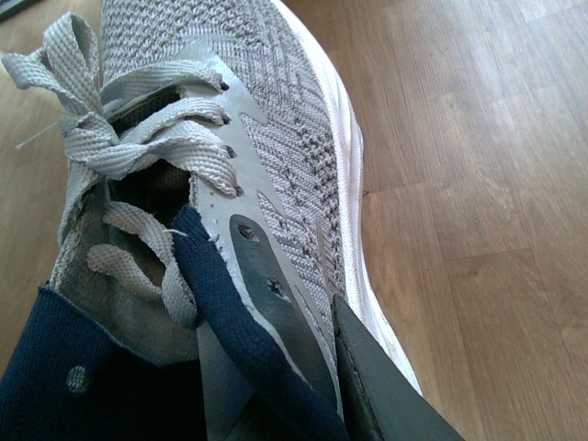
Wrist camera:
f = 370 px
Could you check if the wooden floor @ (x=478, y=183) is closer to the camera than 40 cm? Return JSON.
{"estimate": false}
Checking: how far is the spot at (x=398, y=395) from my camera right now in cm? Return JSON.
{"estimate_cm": 6.4}
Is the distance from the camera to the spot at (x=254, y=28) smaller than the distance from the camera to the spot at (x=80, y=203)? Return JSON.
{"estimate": false}
